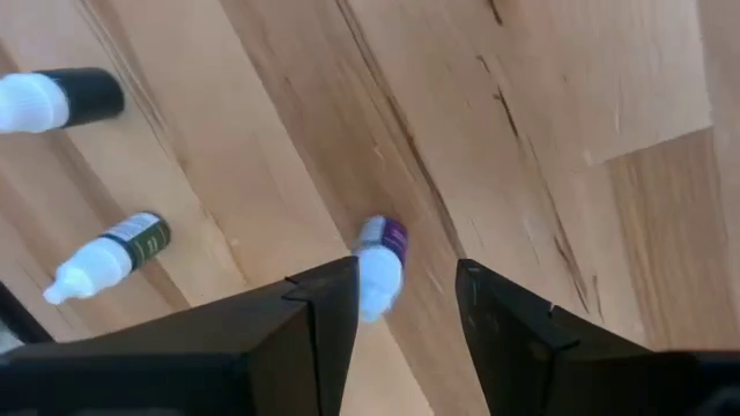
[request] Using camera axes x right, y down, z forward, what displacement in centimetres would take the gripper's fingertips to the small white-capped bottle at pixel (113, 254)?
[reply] -11.0, -0.1, 3.0
